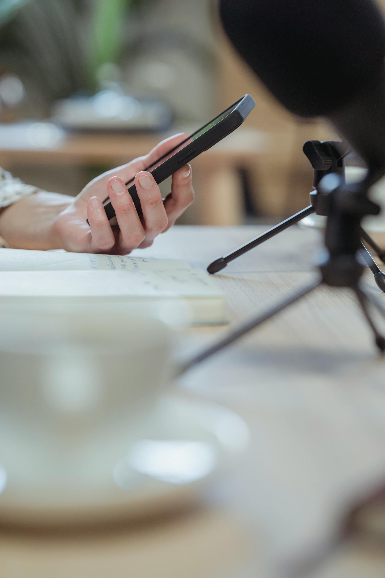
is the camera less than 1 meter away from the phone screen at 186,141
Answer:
Yep.
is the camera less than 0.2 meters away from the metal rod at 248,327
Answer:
Nope.
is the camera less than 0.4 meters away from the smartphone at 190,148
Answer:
Nope.
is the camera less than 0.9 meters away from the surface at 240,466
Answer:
Yep.
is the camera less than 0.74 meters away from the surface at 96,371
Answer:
Yep.
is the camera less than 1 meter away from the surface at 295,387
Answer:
Yep.
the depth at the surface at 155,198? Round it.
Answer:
~0.58 meters.
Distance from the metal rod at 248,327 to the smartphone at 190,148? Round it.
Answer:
~0.17 meters.
